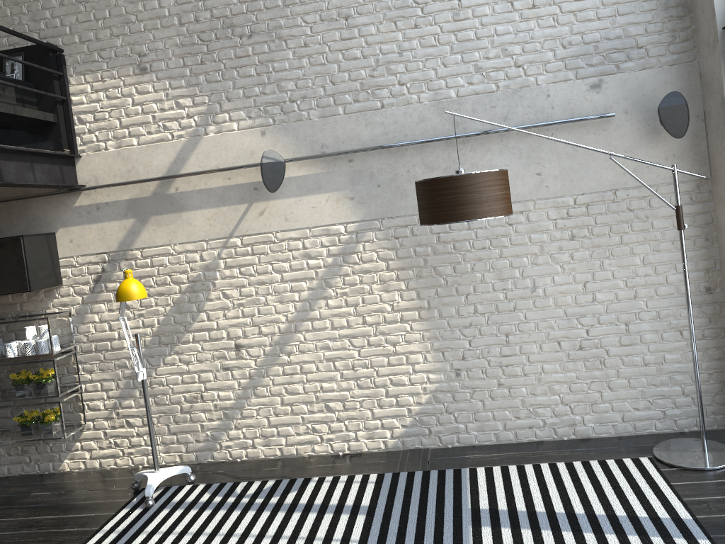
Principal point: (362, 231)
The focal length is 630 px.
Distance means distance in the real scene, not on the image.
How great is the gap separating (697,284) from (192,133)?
3.78 metres

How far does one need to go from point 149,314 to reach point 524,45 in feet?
11.3

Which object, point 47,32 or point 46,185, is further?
point 47,32

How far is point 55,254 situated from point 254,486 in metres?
2.38

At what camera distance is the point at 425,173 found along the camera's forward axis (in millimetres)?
4514

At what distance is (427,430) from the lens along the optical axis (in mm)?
4612

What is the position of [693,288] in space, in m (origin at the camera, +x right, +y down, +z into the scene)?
(2.26, 0.39, 4.29)

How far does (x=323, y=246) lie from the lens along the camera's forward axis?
183 inches

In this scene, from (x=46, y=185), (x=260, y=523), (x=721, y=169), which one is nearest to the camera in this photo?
(x=260, y=523)

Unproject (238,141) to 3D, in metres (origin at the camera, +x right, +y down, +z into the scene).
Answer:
(-0.93, -0.68, 4.71)

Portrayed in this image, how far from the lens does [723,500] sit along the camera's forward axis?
3.39m

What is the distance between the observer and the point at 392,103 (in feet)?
14.8

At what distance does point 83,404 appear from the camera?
498 cm

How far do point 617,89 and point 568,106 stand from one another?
338mm

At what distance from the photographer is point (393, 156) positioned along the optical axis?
4541 millimetres

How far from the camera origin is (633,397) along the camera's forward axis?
4.38 m

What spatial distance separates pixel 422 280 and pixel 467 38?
5.75 ft

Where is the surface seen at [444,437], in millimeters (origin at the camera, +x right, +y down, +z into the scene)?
(604, 1510, 4591)

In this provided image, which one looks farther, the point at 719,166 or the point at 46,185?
the point at 46,185

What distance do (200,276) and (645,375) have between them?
3310mm

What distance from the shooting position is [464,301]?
178 inches

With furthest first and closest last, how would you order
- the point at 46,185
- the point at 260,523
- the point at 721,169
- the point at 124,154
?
the point at 124,154 → the point at 46,185 → the point at 721,169 → the point at 260,523
